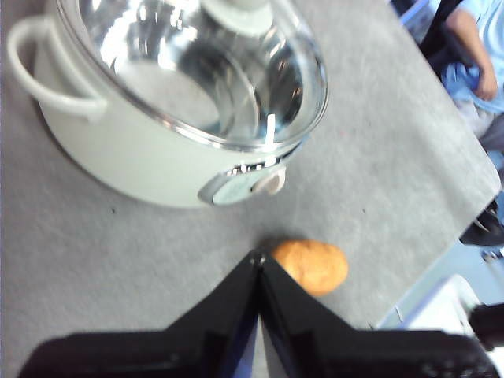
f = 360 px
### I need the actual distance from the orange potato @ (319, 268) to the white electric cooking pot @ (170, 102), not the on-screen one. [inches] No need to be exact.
10

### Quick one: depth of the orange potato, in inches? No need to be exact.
15

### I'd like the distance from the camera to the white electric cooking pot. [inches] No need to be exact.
16

